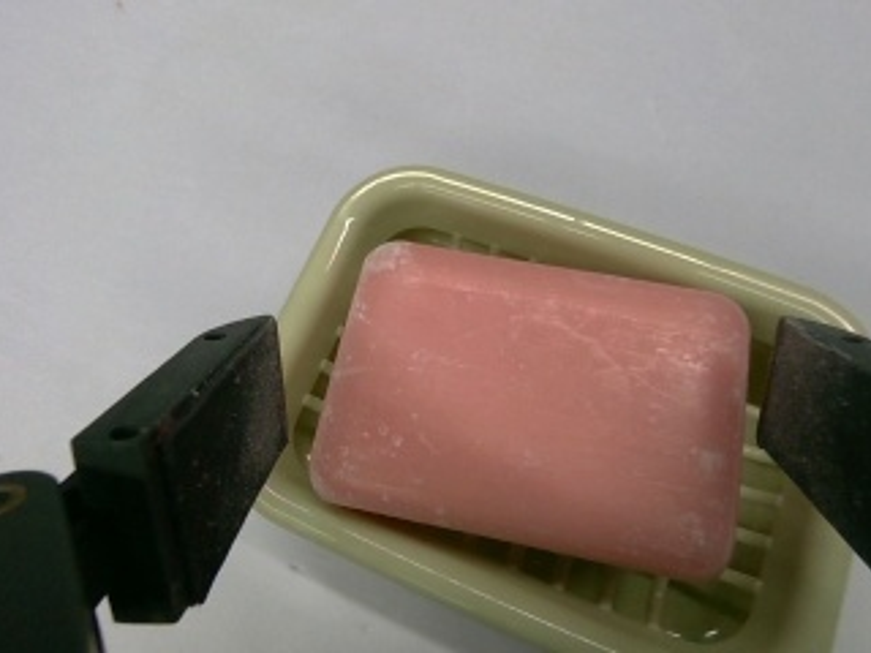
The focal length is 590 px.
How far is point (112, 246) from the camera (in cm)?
17.5
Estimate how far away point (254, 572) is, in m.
0.14
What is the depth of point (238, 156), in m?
0.18
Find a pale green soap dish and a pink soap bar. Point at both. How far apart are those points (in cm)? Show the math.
Pale green soap dish: at (572, 605), depth ≈ 11.0 cm
Pink soap bar: at (534, 409), depth ≈ 10.6 cm
Difference in the image plane ≈ 3.8 cm
Depth difference = 11.0 − 10.6 = 0.4 cm
Straight-line distance = √(difference in the image plane² + depth difference²) = √(3.8² + 0.4²) = 3.8 cm
